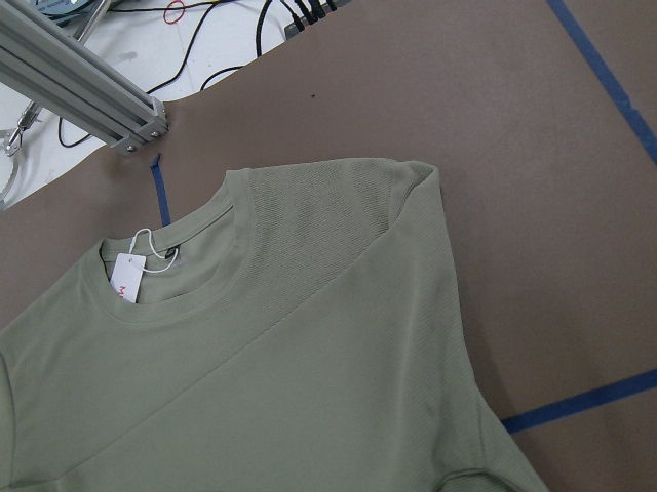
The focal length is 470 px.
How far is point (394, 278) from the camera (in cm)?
37.4
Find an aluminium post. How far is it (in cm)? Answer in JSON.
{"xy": [83, 83], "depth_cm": 42.1}
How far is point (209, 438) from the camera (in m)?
0.40
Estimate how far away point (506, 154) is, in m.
0.37
